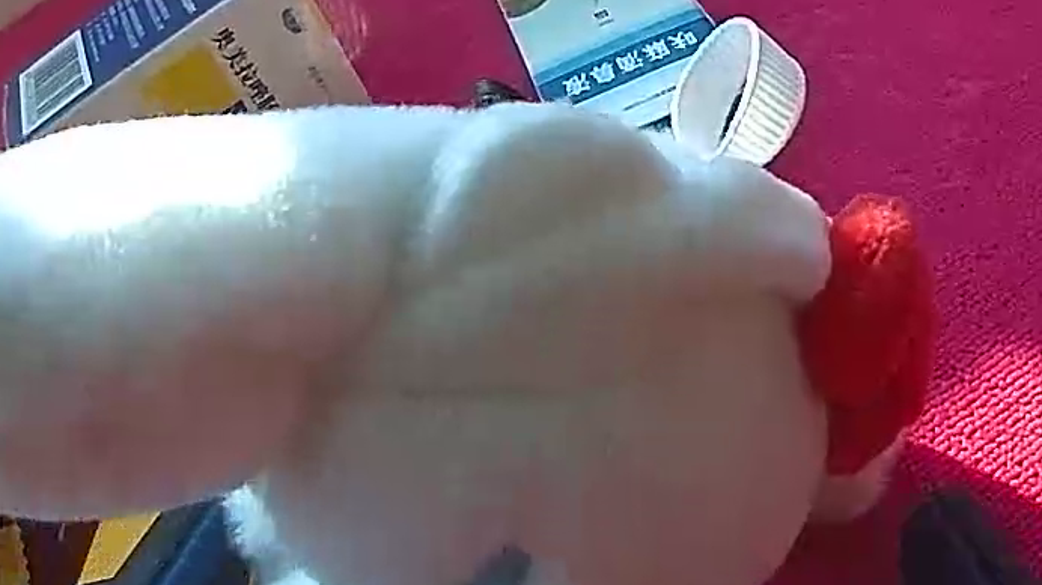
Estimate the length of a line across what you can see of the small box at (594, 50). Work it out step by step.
Actual size ≈ 3.6 cm
Opposite edges: (531, 78), (700, 6)
Apparent size = √((700 - 531)² + (78 - 6)²) = 184 px
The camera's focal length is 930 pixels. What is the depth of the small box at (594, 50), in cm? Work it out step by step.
Depth = focal length × actual size / apparent size = 930 × 3.6 / 184 = 18.2 cm
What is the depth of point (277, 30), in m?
0.201
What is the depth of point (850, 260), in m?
0.079
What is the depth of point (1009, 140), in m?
0.164
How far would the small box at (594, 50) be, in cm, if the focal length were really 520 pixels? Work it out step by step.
Depth = focal length × actual size / apparent size = 520 × 3.6 / 184 = 10.2 cm
